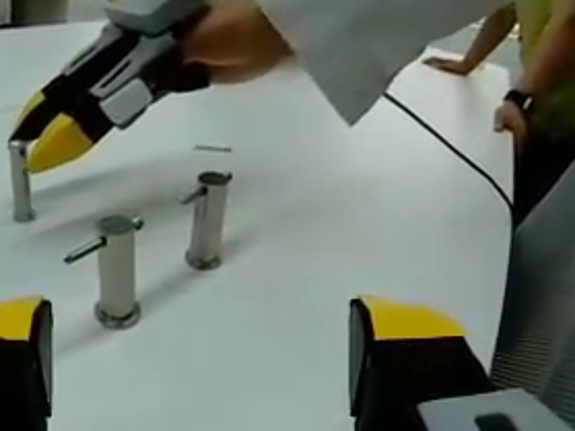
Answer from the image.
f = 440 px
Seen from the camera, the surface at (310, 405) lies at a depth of 212 mm.
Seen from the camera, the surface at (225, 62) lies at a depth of 296 mm.
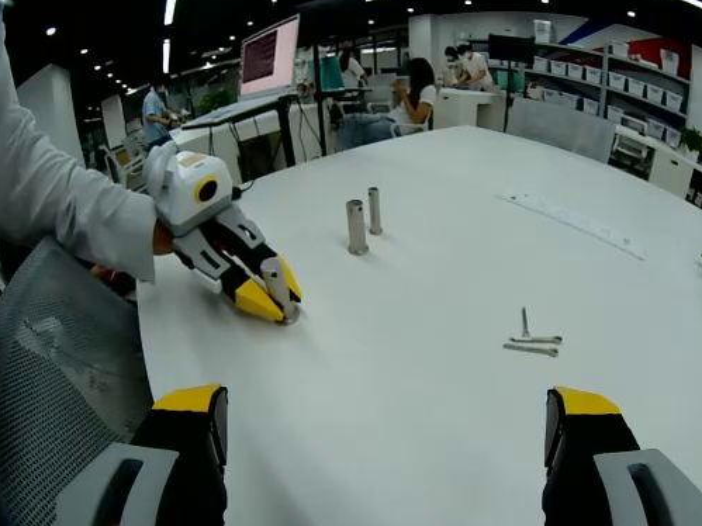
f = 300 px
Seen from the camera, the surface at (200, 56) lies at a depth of 4090 mm.
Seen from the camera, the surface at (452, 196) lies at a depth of 481 mm.
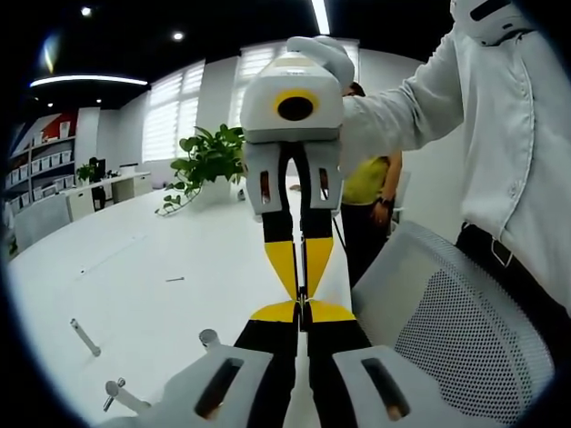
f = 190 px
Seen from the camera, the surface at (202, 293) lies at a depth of 289 mm.
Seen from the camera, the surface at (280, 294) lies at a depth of 305 mm.
